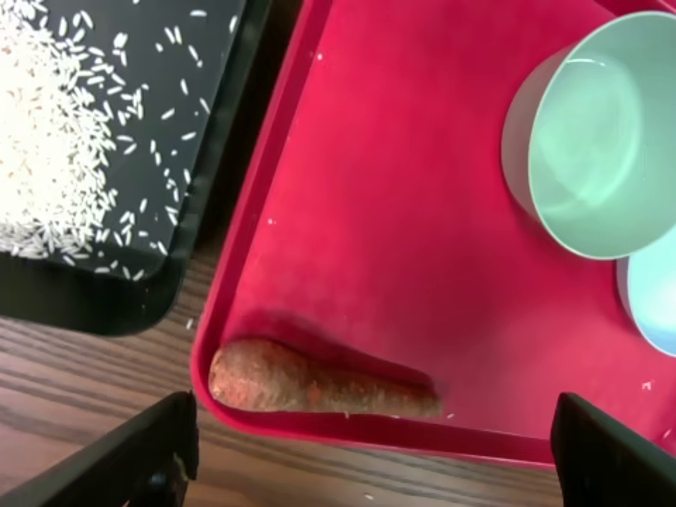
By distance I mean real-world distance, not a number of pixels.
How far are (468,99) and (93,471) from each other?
228 millimetres

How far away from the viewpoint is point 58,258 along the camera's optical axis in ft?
0.72

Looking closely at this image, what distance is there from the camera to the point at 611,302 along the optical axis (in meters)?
0.30

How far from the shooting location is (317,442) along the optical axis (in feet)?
0.95

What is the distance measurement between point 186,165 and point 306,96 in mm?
64

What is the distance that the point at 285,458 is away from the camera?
0.944ft

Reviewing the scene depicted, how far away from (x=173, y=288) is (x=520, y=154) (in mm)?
174

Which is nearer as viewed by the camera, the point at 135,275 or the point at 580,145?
the point at 135,275

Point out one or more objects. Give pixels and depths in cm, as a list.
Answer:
- orange-brown food stick [314,383]: 24.4 cm
- black tray [97,288]: 22.1 cm

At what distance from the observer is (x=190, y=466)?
0.10 m

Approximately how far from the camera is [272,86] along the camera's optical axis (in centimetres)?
21.7

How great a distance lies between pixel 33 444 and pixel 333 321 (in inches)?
6.61

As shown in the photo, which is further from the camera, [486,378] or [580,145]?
[486,378]

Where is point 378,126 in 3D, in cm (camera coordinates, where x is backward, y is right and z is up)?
(-23.1, 2.1, 6.5)

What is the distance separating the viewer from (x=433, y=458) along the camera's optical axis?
1.034 ft

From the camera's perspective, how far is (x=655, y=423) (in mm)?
356

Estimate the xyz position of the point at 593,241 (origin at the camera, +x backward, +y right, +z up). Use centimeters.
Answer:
(-24.3, 14.3, 0.7)
